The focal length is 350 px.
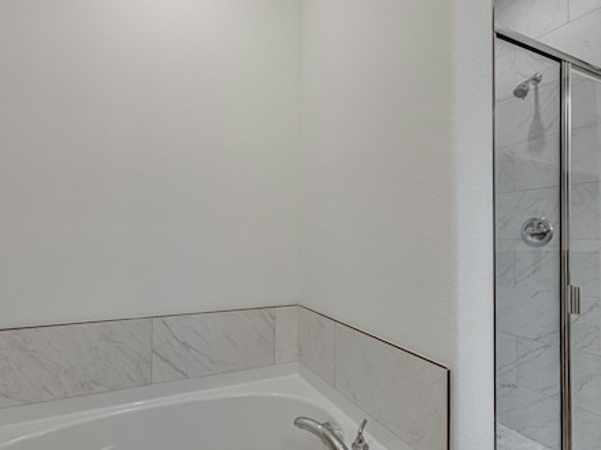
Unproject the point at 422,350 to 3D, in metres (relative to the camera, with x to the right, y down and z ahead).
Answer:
(0.33, 0.34, 0.96)

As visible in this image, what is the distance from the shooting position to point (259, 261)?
60.8 inches

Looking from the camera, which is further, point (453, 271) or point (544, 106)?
point (544, 106)

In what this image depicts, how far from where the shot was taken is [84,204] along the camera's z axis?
1.24m

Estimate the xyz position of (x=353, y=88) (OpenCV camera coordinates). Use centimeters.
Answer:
(19, -49, 127)

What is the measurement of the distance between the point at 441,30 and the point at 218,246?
107cm

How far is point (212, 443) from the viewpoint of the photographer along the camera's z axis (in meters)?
1.36

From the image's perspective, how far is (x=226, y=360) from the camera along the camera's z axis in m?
1.46

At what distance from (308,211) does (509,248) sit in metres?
0.77

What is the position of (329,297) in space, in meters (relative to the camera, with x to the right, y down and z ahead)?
(0.11, 0.29, 1.40)

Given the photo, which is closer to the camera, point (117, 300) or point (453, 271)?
point (453, 271)

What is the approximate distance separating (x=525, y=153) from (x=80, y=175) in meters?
1.58

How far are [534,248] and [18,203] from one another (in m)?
1.83

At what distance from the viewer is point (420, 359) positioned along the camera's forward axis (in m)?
0.95

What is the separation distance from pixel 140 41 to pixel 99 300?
1.00m

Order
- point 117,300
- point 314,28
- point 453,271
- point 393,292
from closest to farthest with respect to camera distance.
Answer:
point 453,271 → point 393,292 → point 117,300 → point 314,28

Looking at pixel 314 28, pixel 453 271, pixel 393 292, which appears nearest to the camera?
pixel 453 271

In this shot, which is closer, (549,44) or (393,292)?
(393,292)

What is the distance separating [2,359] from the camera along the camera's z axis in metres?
1.12

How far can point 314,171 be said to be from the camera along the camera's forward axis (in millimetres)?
1522

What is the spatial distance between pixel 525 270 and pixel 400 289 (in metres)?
0.54

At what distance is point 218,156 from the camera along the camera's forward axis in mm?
1466

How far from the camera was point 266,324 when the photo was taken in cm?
154
